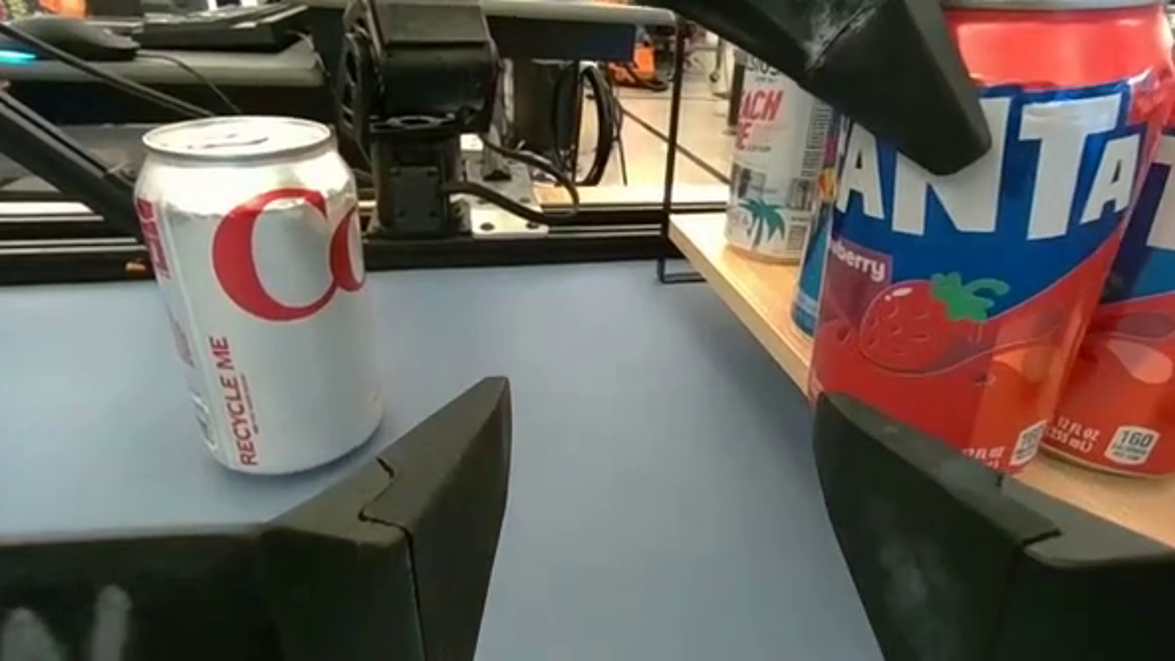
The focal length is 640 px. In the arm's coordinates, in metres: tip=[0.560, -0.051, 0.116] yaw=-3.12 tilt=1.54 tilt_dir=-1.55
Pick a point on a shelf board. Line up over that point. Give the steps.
Shelf board: at (773, 314)
Going straight down, the gripper lands: below the picture
Error right in the picture ~ 0.063 m
Error up in the picture ~ 0.173 m
Picture right, in the arm's axes = (cos(yaw), sin(yaw)) = (cos(-3.12), sin(-3.12)) = (-1.000, -0.022)
Picture up, in the arm's axes = (-sin(yaw), cos(yaw)) = (0.022, -1.000)
Move = error right * picture right + error up * picture up = 0.063 * (-1.000, -0.022) + 0.173 * (0.022, -1.000) = (-0.059, -0.174) m
Target = tip + move = (0.560, -0.051) + (-0.059, -0.174) = (0.501, -0.225) m
Length of the move = sqrt((-0.059)**2 + (-0.174)**2) = 0.184 m
Already lined up (within 0.02 m)? 0.184 >= 0.02, so no
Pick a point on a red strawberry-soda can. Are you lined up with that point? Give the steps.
Red strawberry-soda can: at (989, 205)
Going straight down, the gripper lands: below the picture
Error right in the picture ~ 0.066 m
Error up in the picture ~ 0.037 m
Picture right, in the arm's axes = (cos(yaw), sin(yaw)) = (cos(-3.12), sin(-3.12)) = (-1.000, -0.022)
Picture up, in the arm's axes = (-sin(yaw), cos(yaw)) = (0.022, -1.000)
Move = error right * picture right + error up * picture up = 0.066 * (-1.000, -0.022) + 0.037 * (0.022, -1.000) = (-0.065, -0.038) m
Target = tip + move = (0.560, -0.051) + (-0.065, -0.038) = (0.495, -0.089) m
Length of the move = sqrt((-0.065)**2 + (-0.038)**2) = 0.075 m
Lined up (within 0.02 m)? 0.075 >= 0.02, so no
